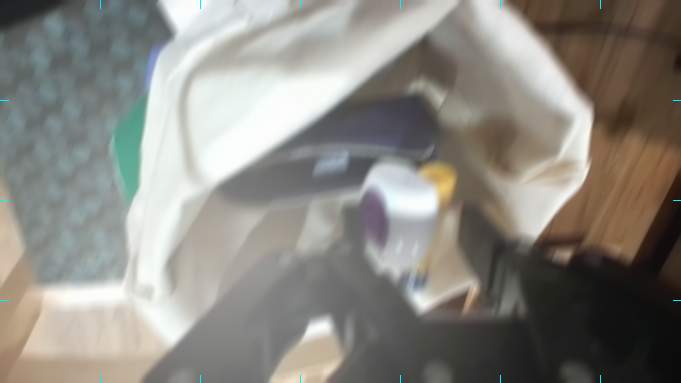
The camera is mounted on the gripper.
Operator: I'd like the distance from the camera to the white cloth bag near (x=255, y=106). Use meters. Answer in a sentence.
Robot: From the viewpoint of this photo, the white cloth bag near (x=255, y=106) is 0.144m away.
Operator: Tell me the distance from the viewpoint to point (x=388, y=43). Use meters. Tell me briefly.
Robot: From the lens, point (x=388, y=43) is about 0.137m away.
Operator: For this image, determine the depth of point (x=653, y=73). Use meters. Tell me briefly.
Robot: Along the camera's viewing axis, point (x=653, y=73) is 1.152m out.
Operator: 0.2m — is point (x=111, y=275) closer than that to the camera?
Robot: nope
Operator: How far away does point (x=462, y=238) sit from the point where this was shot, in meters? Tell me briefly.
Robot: In this image, the depth of point (x=462, y=238) is roughly 0.174m.
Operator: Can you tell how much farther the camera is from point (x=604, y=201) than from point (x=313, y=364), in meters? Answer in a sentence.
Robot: Behind point (x=313, y=364), at a greater camera distance, sits point (x=604, y=201), by 0.917m.
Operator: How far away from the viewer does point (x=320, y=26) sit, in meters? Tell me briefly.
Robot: By my estimate, point (x=320, y=26) is 0.147m from the camera.
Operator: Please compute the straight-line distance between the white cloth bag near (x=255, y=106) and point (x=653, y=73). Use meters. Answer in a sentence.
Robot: The distance separating the white cloth bag near (x=255, y=106) and point (x=653, y=73) is roughly 1.419m.
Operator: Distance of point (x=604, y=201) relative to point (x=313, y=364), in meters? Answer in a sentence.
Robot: The segment joining point (x=313, y=364) and point (x=604, y=201) has a length of 1.329m.
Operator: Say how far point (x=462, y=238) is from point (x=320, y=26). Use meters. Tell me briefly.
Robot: Point (x=462, y=238) and point (x=320, y=26) sit about 0.107m from each other.
